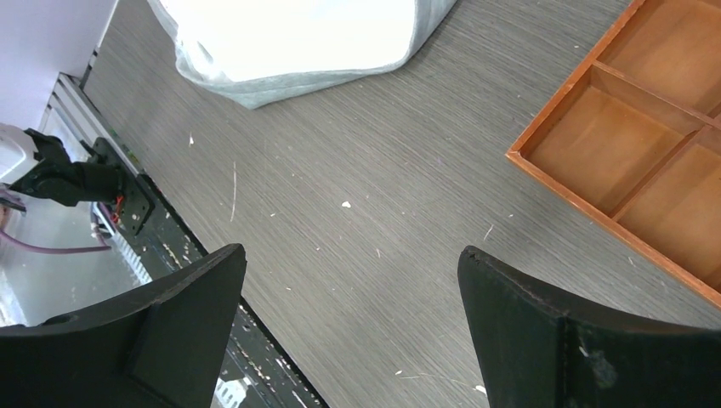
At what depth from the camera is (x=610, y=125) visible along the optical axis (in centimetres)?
29.5

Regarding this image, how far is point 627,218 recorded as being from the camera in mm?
288

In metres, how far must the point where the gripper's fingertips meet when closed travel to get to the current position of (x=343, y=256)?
0.266

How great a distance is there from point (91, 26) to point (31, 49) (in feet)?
0.363

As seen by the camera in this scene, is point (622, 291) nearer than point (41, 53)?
Yes

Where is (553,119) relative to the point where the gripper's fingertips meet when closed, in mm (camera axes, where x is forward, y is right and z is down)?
(145, 162, -90)

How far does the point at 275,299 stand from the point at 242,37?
324 mm

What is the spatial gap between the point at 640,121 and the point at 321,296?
0.343 m

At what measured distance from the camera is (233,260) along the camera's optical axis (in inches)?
5.36

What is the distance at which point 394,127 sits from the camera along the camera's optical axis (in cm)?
38.7

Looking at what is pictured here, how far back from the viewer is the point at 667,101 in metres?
0.246

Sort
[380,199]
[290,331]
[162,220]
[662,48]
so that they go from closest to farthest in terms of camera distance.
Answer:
[662,48]
[380,199]
[290,331]
[162,220]

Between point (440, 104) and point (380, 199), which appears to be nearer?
point (440, 104)

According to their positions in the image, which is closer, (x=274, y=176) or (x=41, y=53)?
(x=274, y=176)

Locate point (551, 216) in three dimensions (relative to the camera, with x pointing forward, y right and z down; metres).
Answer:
(0.316, 0.169, 0.007)

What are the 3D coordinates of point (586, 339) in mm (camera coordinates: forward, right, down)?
(67, 42, 24)

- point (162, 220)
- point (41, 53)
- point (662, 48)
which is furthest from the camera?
point (41, 53)

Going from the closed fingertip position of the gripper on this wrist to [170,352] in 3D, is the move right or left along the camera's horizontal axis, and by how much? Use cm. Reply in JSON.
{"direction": "left", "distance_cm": 4.3}

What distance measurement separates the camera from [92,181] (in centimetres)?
55.6

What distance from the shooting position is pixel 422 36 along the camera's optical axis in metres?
0.356

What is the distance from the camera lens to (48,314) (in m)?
0.729

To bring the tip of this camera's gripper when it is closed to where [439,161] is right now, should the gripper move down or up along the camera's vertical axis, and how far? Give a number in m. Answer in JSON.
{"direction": "up", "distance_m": 0.064}

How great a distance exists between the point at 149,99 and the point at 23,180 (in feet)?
0.681

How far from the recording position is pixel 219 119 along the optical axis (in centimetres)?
51.1

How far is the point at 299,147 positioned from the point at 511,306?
0.376m

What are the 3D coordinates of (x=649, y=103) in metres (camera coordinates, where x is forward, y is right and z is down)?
(0.263, 0.212, -0.076)

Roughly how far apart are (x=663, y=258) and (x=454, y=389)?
8.26 inches
